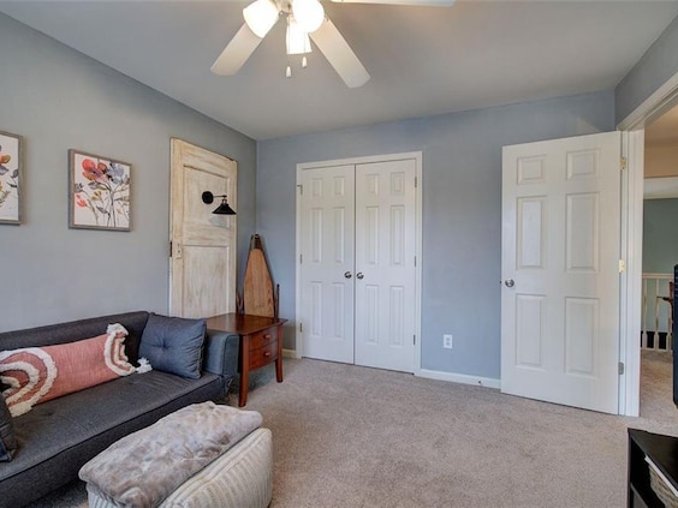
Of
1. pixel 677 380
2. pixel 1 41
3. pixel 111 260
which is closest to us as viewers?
pixel 677 380

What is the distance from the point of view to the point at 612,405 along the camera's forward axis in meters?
2.40

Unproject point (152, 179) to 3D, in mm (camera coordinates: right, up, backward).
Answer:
(-1448, 578, -2685)

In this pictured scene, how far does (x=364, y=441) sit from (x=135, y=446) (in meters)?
1.26

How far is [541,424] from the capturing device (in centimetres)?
226

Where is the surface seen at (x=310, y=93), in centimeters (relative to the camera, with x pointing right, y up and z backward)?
(-22, 127, -271)

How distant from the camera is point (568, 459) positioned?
73.5 inches

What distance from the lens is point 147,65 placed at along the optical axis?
2.34m

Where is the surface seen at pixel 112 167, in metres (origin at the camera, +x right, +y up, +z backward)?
(-1.56, 0.60, -2.39)

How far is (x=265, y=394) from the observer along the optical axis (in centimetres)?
274

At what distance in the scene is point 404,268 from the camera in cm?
327

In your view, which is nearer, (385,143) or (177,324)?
(177,324)

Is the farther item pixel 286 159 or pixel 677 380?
pixel 286 159

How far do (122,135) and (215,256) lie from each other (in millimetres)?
1259

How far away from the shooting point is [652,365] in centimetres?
332

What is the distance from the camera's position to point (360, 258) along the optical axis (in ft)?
11.3

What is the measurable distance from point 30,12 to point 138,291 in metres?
1.73

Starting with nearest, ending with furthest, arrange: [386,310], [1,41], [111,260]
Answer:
[1,41] → [111,260] → [386,310]

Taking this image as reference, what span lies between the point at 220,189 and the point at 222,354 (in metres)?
1.71

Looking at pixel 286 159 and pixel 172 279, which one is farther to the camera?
pixel 286 159

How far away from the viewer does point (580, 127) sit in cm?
268

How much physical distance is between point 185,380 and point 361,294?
180 cm

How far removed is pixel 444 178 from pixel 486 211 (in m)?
0.48
